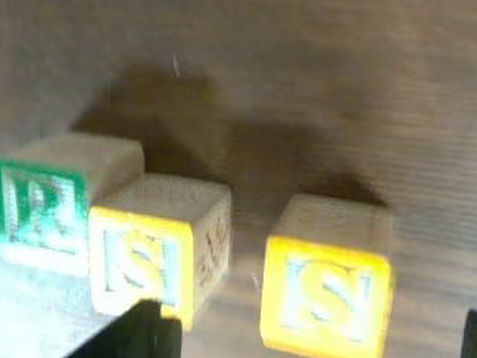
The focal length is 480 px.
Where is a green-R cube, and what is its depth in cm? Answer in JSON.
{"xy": [74, 167], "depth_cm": 12.9}
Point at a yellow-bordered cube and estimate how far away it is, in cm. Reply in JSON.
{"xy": [326, 271], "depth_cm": 11.9}
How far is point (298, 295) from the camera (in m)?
0.12
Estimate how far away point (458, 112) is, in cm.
13.1
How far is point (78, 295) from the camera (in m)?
0.17
